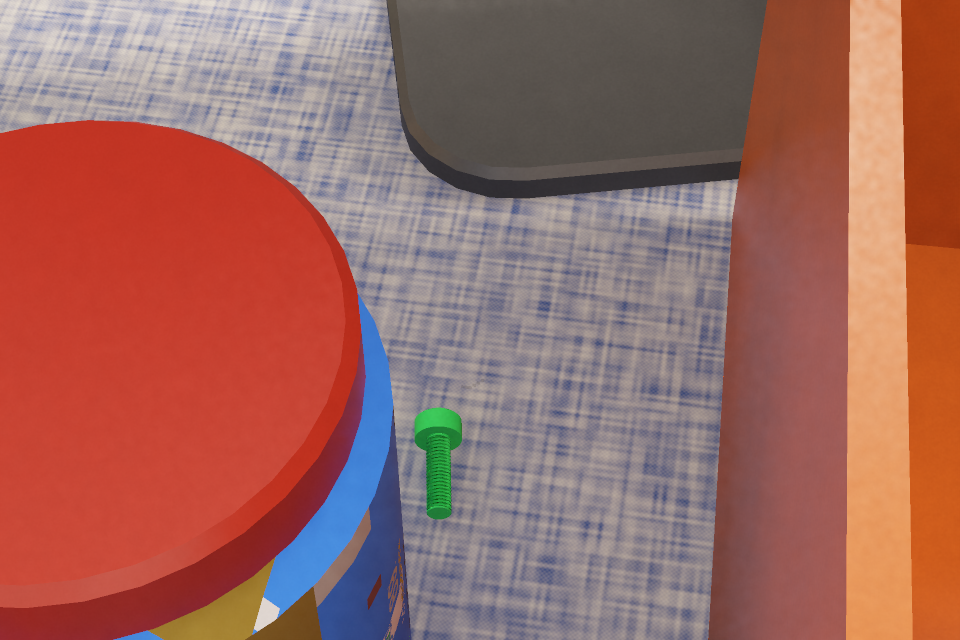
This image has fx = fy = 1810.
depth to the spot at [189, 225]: 10.0in
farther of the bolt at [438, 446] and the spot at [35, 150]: the bolt at [438, 446]
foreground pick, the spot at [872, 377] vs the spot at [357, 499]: the spot at [872, 377]
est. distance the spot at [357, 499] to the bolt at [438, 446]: 4.3in
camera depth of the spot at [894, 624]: 6.0in
